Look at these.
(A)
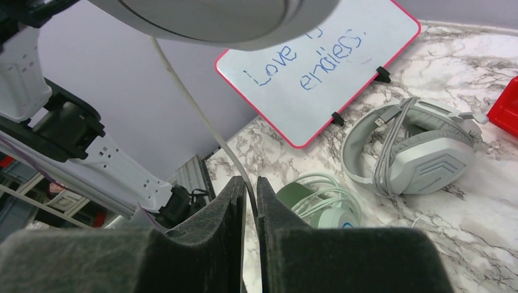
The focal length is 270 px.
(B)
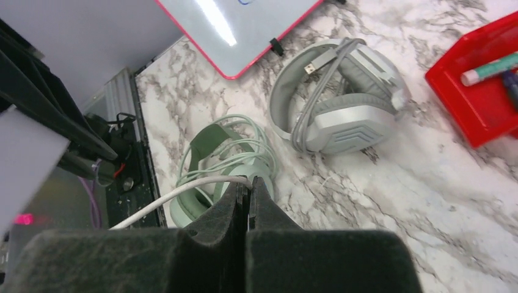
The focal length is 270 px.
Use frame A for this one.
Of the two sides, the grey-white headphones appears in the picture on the right.
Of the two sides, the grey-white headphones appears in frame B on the right.
